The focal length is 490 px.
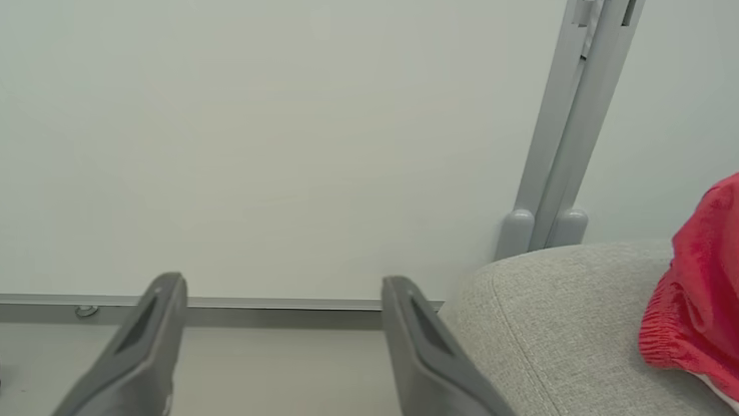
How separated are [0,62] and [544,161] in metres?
0.682

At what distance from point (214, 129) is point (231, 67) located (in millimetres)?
80

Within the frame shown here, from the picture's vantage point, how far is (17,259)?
64.6 centimetres

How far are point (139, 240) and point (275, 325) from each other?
0.268 m

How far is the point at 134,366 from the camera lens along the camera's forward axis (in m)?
0.075

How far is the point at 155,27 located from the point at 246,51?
0.350 ft

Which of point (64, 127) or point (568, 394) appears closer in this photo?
point (568, 394)

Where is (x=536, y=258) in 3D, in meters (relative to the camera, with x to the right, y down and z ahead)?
(0.131, 0.042, 0.426)

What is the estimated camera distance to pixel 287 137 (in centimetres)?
61.8

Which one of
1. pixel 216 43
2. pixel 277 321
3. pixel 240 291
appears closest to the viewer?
pixel 216 43

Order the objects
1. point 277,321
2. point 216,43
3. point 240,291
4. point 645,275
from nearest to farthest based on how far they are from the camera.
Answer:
point 645,275, point 216,43, point 240,291, point 277,321

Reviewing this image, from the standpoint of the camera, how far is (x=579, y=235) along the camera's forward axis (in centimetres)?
72.3

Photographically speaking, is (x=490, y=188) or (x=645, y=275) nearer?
(x=645, y=275)

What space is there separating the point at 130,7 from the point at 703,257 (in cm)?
55.3

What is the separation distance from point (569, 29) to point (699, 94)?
7.19 inches

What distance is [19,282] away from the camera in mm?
667

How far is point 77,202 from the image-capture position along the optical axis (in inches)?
24.32

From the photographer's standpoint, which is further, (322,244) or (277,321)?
(277,321)

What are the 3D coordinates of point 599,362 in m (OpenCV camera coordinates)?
(0.133, 0.091, 0.311)

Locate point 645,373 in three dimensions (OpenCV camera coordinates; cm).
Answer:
(15.2, 9.3, 30.0)

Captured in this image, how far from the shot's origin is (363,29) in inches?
22.57

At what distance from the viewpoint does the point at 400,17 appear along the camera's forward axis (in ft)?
1.881

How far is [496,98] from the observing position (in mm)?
632
